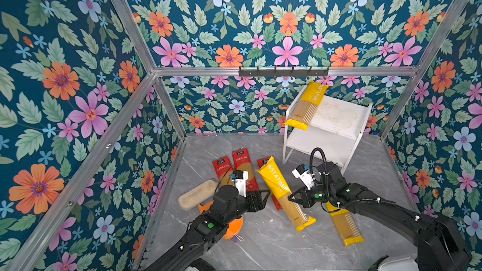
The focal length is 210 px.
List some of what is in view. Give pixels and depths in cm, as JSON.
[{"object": "black hook rail", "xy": [257, 73], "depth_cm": 94.1}]
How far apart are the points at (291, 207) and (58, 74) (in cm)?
80.4
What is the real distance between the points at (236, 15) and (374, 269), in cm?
99.9
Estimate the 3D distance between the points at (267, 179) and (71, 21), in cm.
76.5
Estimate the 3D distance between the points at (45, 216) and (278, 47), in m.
0.91
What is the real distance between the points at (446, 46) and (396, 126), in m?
0.43
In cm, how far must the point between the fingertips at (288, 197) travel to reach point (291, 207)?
4.0
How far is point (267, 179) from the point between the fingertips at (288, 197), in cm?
10.8
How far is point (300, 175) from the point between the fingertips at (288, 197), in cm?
11.3
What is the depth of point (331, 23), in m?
0.81
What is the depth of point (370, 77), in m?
0.99
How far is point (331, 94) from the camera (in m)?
1.06
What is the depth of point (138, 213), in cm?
88.9
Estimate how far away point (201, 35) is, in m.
0.84
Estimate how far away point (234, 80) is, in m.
1.00
